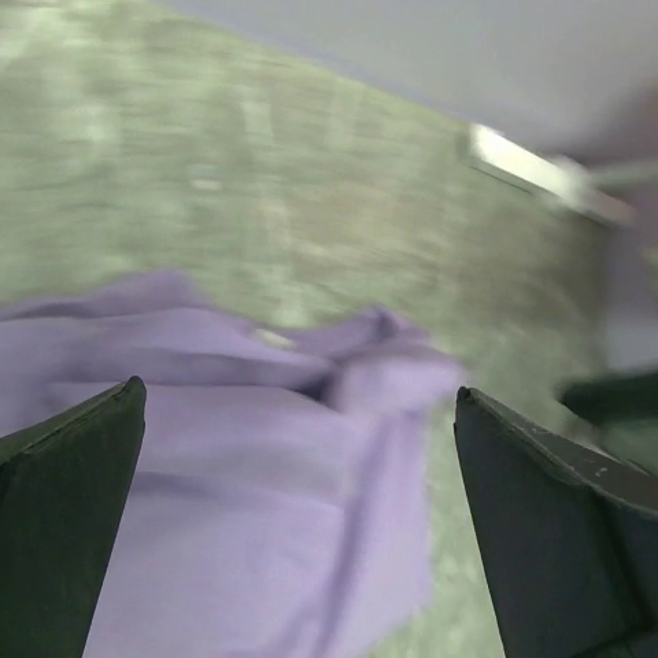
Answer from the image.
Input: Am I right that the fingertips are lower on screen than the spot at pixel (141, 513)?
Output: no
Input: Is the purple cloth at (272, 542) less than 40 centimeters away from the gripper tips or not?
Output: yes
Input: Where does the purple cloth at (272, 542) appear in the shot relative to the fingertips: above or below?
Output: below
